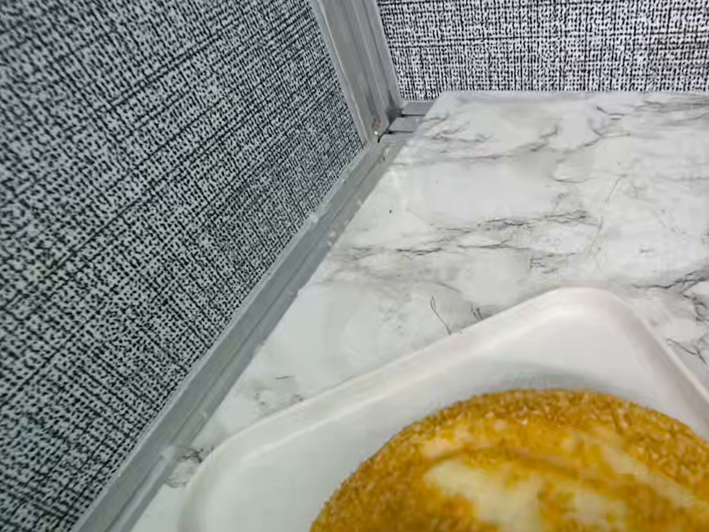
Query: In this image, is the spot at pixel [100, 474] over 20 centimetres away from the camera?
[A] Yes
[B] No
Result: A
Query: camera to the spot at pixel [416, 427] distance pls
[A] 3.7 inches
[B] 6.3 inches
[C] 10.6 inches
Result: B
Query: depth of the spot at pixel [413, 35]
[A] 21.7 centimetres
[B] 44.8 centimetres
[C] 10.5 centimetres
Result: B
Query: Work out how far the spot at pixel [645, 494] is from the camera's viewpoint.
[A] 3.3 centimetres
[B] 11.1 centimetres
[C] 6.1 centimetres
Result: B
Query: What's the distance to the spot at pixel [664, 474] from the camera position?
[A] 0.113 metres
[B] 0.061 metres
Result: A
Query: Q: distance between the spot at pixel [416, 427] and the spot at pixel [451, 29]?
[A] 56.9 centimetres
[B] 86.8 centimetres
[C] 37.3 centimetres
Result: C
